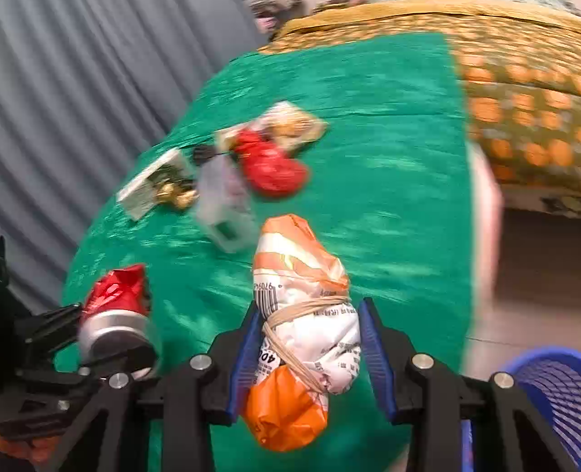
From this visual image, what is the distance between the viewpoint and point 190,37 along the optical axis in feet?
4.458

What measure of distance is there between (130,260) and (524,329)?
0.773 metres

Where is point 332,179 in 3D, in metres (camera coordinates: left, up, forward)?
(-0.042, 0.057, 0.275)

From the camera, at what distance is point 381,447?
0.385ft

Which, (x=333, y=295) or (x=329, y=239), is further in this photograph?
(x=329, y=239)

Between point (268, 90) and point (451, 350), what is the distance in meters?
0.576

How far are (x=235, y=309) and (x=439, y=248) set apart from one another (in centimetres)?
16.2

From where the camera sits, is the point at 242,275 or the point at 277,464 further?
the point at 242,275

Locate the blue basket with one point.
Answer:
(559, 401)

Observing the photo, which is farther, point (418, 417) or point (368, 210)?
point (368, 210)

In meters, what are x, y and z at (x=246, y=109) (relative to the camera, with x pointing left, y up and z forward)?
(0.089, 0.251, 0.513)

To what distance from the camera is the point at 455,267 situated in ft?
0.532

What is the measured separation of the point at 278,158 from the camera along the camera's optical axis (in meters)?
0.284

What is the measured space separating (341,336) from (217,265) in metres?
0.181

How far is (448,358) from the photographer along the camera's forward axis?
0.131 m

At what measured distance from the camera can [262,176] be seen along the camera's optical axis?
28.2 cm

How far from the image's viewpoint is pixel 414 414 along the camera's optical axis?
0.058 meters

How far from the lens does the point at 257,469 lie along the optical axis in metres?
0.130
